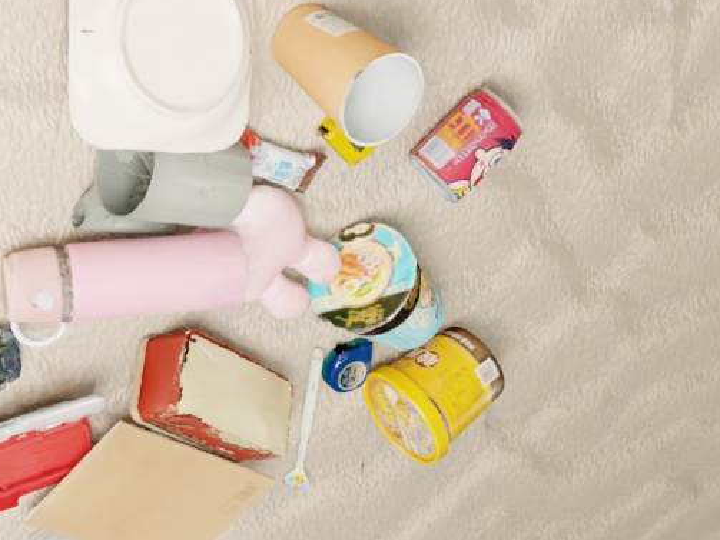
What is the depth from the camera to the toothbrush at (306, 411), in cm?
140.4
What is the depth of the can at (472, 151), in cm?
123.2
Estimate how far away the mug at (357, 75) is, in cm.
105.9
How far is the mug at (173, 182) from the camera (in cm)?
107.9
